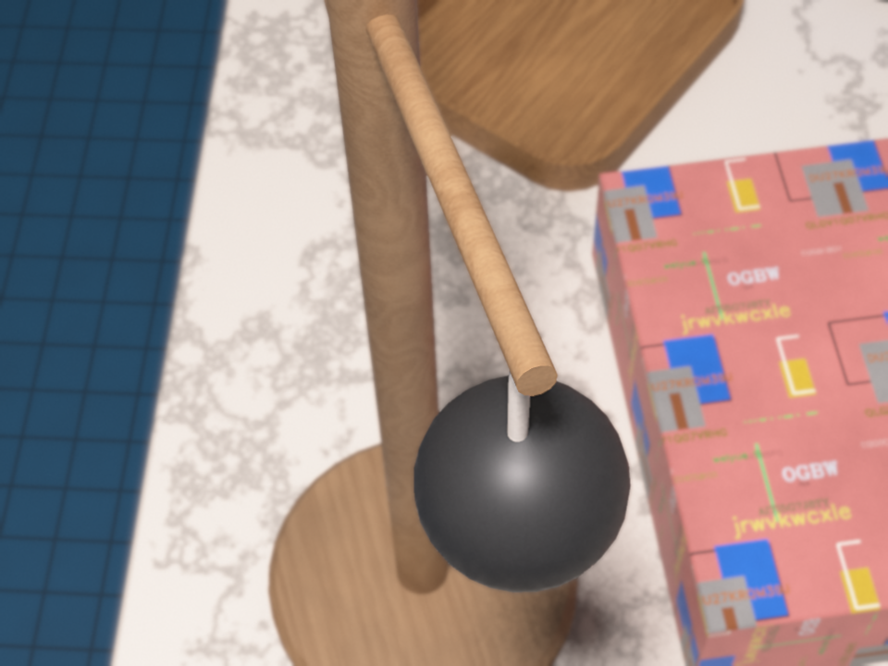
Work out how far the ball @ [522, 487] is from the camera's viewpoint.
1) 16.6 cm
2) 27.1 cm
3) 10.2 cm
2)
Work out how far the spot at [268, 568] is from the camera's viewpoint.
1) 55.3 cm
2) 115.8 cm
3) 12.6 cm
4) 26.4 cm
1)
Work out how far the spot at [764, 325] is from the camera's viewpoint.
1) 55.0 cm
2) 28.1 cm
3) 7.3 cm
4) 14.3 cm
1)
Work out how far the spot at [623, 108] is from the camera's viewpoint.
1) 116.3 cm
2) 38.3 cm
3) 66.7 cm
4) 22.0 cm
3)
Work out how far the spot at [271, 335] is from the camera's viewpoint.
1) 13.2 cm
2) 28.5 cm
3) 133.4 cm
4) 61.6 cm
4)
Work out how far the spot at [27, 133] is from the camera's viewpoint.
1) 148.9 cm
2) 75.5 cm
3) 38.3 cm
1)
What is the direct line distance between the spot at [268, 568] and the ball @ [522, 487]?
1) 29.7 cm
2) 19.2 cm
1)
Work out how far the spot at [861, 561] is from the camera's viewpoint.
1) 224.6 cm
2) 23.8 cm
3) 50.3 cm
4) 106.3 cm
3)
